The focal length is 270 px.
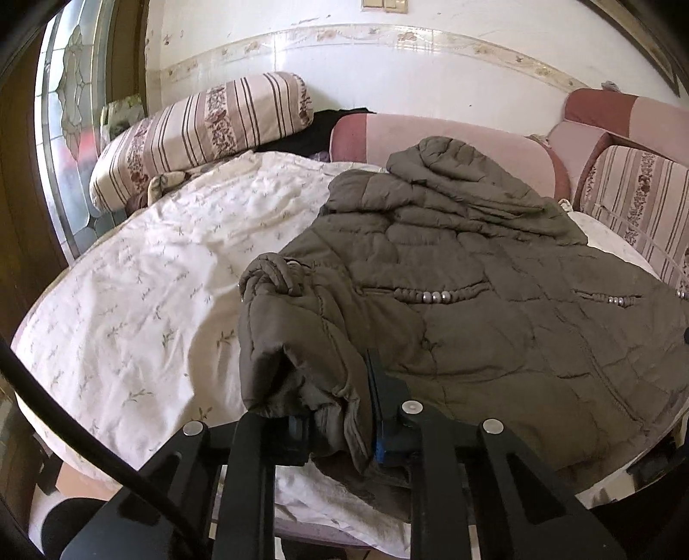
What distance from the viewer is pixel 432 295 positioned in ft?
0.722

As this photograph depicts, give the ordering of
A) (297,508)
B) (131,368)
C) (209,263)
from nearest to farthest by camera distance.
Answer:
(297,508) < (131,368) < (209,263)

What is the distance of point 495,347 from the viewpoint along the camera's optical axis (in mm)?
160

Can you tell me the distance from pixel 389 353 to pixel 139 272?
34.5 centimetres

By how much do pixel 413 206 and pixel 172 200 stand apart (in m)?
0.585

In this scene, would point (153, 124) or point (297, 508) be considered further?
point (153, 124)

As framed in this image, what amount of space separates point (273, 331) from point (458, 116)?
42.76 inches

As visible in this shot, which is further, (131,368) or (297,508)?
(131,368)

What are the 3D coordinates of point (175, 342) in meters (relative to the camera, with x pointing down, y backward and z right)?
(0.046, -0.189, -0.142)

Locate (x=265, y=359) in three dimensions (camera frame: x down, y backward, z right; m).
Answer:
(0.023, -0.081, -0.025)

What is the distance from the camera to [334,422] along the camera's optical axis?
0.241 feet

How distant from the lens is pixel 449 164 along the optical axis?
37.5 centimetres

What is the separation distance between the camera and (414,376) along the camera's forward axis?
150 millimetres

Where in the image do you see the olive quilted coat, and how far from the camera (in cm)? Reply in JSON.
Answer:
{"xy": [473, 280], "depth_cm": 23.4}

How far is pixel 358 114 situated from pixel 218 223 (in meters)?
0.593

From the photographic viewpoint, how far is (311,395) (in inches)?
3.10

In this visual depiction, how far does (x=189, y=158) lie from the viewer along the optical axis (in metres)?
0.601

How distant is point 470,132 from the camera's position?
63.1cm
